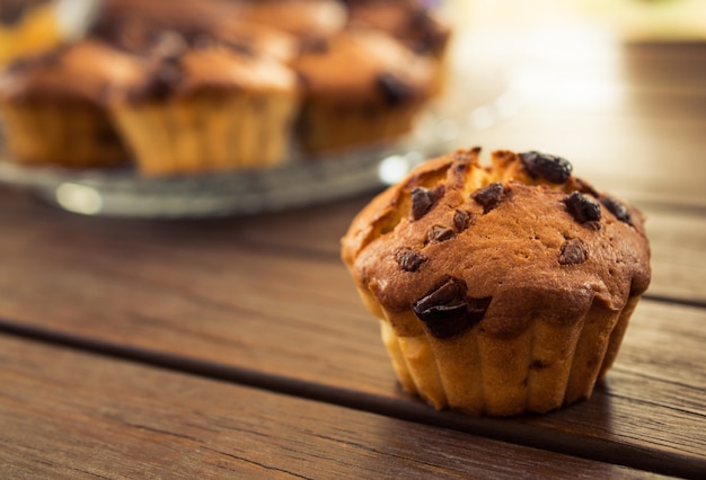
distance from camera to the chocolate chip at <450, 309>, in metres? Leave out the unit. 0.25
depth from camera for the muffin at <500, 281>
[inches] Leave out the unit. 10
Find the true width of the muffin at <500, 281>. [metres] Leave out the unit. 0.07
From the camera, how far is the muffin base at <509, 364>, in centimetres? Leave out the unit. 26
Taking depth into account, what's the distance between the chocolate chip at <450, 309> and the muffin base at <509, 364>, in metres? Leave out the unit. 0.02
